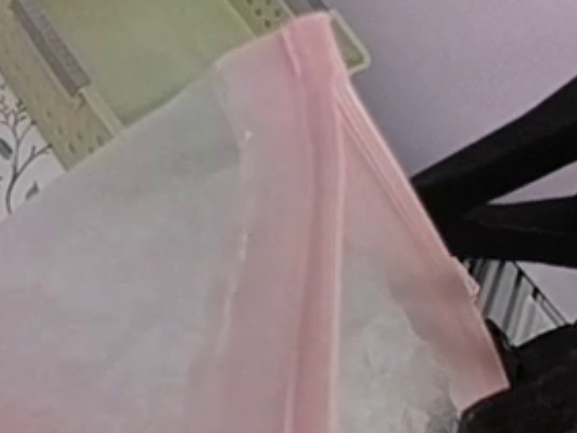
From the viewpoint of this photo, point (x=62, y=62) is 40.4 centimeters away.
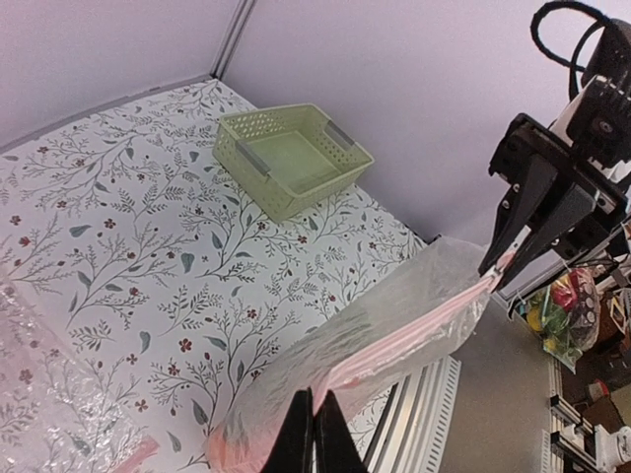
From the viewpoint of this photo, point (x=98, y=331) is 32.2 centimeters away.
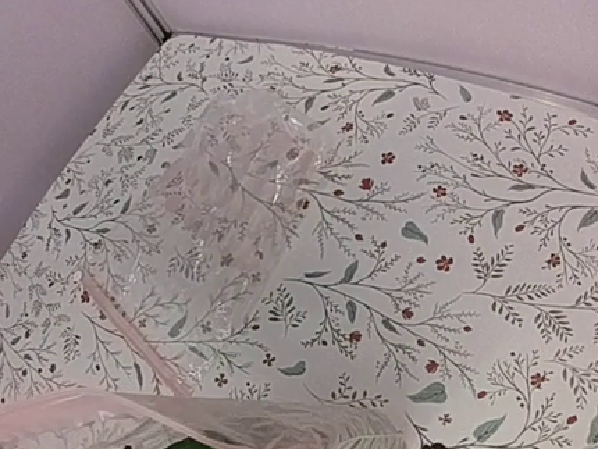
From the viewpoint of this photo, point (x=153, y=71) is 76.7 centimeters away.
